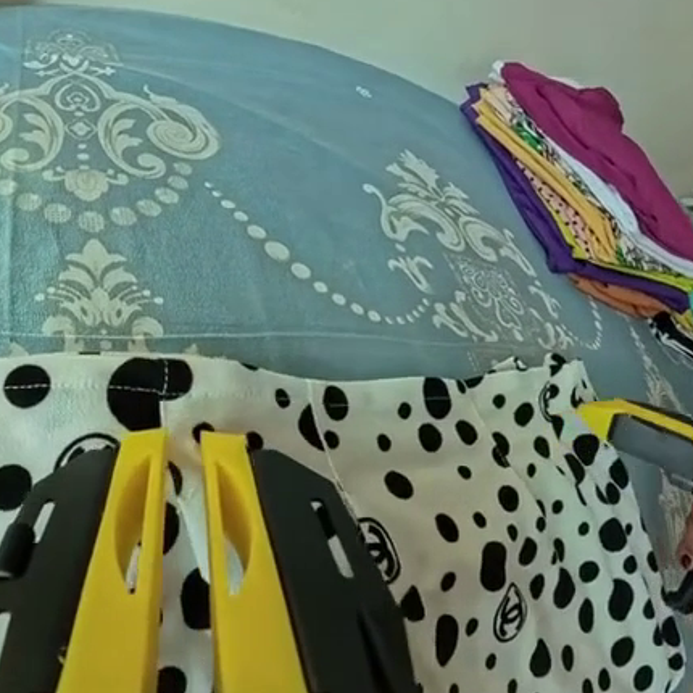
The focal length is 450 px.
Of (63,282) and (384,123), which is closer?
(63,282)

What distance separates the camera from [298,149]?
463mm

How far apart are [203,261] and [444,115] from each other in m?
0.643

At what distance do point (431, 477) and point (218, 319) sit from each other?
6.82 inches

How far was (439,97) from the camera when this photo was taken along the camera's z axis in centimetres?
82.9

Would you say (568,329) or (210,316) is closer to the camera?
(210,316)

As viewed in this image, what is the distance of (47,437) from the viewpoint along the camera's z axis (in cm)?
16.5

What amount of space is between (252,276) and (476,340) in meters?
0.219

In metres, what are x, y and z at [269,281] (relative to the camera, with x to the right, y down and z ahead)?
(-0.054, -0.049, 0.333)

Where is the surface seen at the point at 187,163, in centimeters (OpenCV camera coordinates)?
(-12.5, -16.4, 36.9)

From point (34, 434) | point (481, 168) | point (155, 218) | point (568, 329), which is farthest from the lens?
point (481, 168)

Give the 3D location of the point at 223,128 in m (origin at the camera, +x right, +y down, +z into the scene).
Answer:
(-0.106, -0.221, 0.424)

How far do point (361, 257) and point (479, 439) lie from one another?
180 millimetres

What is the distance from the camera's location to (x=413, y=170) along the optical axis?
57.0cm

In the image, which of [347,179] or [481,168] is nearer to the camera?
[347,179]

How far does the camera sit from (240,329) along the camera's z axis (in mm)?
295

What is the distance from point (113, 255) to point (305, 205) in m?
0.188

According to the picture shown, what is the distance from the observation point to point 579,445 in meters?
0.398

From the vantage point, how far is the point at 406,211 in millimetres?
497

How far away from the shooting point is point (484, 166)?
726mm

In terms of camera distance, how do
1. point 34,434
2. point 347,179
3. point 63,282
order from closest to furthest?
point 34,434, point 63,282, point 347,179

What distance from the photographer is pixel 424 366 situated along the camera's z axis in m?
0.372

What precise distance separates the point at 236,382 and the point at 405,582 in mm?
144
